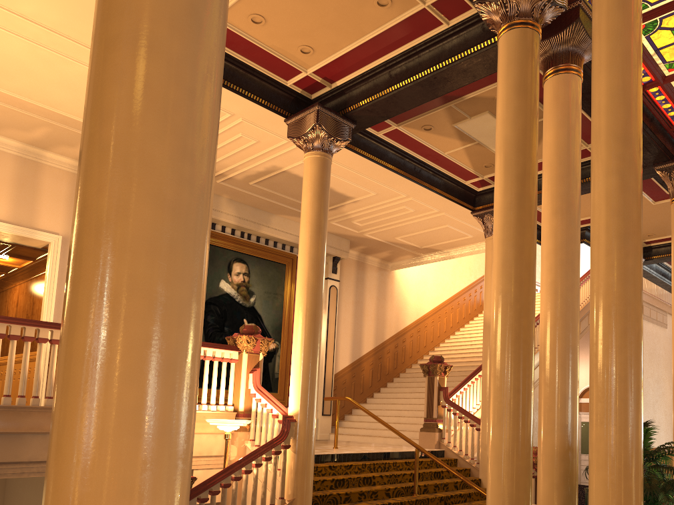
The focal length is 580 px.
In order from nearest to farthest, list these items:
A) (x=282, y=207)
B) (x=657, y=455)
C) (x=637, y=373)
1. (x=637, y=373)
2. (x=657, y=455)
3. (x=282, y=207)

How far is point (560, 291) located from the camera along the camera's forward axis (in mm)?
5055

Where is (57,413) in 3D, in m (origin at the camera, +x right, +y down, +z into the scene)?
(-0.68, 0.40, 1.44)

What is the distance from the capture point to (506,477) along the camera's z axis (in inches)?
161

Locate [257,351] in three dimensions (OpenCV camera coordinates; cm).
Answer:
(-108, 137, 802)

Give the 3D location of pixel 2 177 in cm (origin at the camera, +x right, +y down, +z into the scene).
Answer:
(-530, -113, 1005)

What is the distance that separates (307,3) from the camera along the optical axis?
21.0 feet

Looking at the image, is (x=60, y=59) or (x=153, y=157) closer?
(x=153, y=157)

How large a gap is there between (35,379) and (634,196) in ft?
19.3

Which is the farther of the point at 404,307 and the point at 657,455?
the point at 404,307

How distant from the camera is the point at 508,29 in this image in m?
5.13

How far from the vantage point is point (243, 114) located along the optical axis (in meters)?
8.88

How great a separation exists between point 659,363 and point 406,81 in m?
17.6

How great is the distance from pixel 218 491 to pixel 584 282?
12893 millimetres

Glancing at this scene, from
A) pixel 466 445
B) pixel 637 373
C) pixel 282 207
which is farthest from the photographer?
pixel 282 207

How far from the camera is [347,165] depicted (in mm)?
10256

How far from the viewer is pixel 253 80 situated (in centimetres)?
765

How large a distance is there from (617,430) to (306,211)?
481 cm

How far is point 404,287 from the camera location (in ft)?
53.8

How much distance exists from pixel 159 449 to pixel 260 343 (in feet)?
21.7

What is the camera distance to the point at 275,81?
25.4 feet

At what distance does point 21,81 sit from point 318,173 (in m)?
4.17

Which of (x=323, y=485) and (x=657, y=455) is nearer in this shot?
(x=657, y=455)
